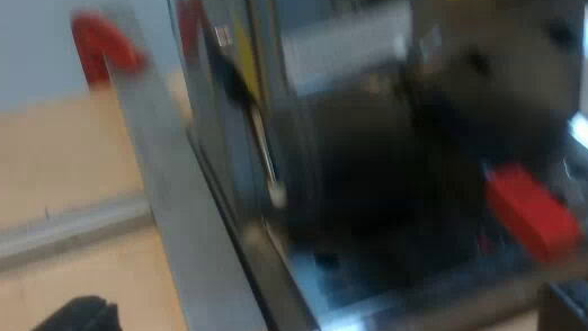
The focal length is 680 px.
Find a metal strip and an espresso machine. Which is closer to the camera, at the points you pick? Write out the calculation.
Metal strip: pixel (73, 230), depth ≈ 59.6 cm
Espresso machine: pixel (383, 44), depth ≈ 34.8 cm
Depths: 34.8 < 59.6
Answer: espresso machine
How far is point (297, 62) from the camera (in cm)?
33.7
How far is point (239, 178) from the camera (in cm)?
51.0
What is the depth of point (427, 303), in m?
0.465
